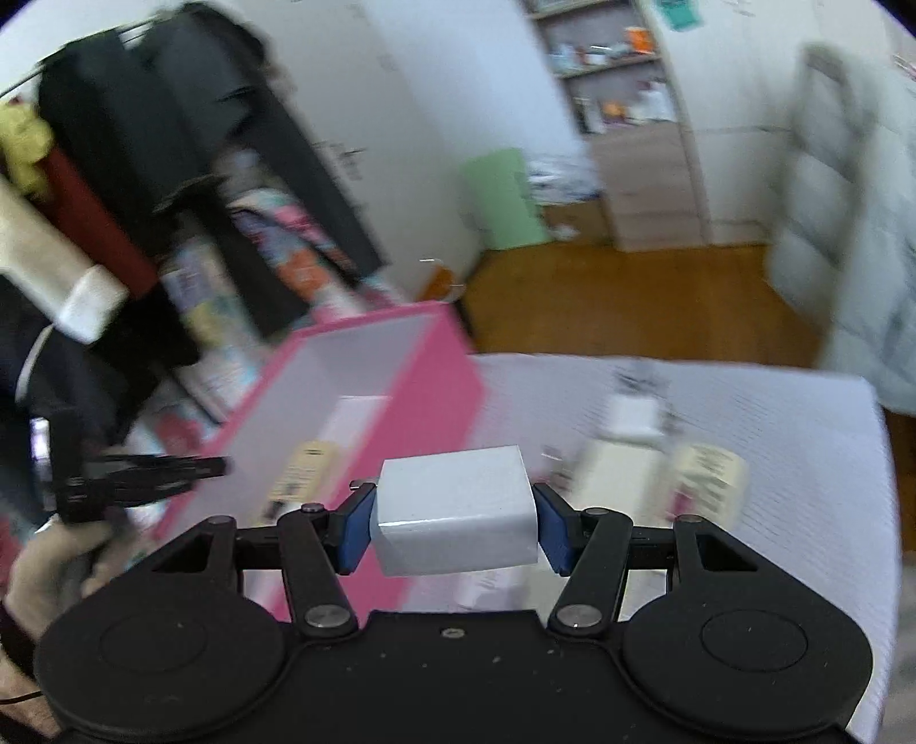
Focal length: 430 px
Would pulling the white adapter at (633,415) toward the white rectangular block at (455,510) mean dragging it to the right in the image? no
Which direction should the white rectangular block at (455,510) be nudged, right or left, to bring it sideways toward the white adapter at (633,415) in the picture? right
Assuming identical actual sizes, which would cover fewer pixels: the white adapter at (633,415) or the white rectangular block at (455,510)? the white adapter
